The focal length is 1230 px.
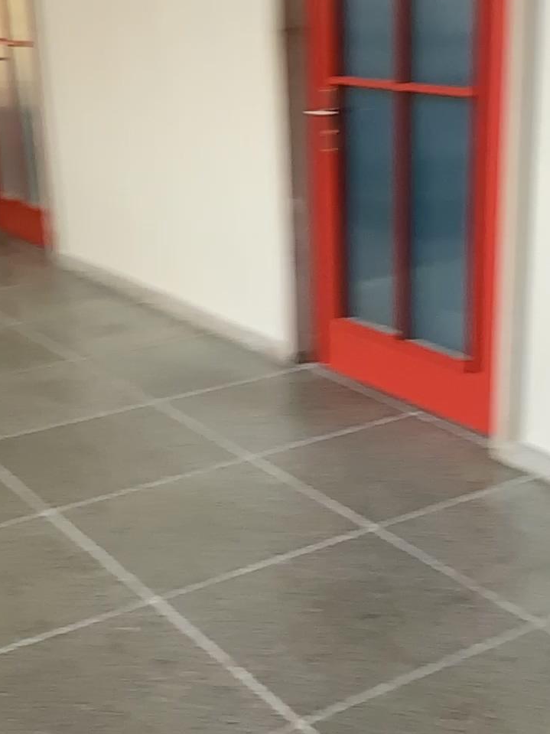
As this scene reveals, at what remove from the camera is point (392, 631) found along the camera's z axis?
287 cm

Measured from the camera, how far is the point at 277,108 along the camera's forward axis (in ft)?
15.7

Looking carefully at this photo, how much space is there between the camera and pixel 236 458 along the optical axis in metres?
3.97

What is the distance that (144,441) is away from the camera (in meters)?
4.14

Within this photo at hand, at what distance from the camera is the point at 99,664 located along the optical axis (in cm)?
279

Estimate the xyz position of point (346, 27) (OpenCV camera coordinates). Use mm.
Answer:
(252, -1190, 4380)

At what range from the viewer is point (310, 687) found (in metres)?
2.65

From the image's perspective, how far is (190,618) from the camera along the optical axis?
2.97m

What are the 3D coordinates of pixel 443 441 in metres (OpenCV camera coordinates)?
(0.56, 0.25, 4.05)

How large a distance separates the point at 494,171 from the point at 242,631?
5.59 feet

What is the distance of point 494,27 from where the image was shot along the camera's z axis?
12.1 feet

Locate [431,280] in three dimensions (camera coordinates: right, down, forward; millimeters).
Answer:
(540, -297, 4214)

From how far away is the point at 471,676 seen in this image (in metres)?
2.67
